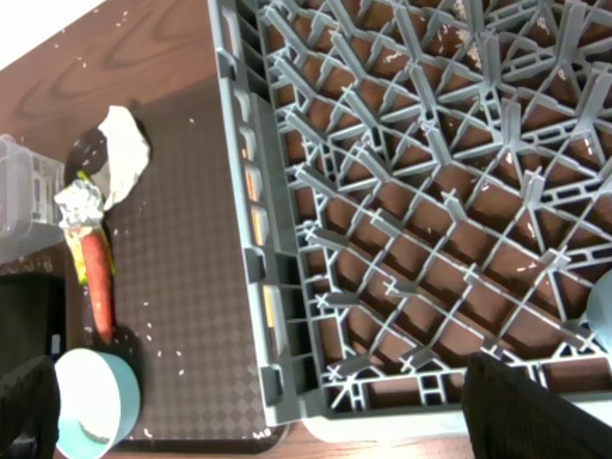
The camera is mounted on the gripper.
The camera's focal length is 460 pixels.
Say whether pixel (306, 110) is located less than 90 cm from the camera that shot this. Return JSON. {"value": true}
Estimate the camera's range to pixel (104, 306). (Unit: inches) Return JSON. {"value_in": 21.0}
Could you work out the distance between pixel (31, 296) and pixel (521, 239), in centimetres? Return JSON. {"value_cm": 60.0}
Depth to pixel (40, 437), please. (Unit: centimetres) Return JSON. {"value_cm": 8.1}
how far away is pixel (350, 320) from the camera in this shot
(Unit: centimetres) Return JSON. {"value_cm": 42.4}
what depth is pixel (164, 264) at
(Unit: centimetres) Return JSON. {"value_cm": 52.3}
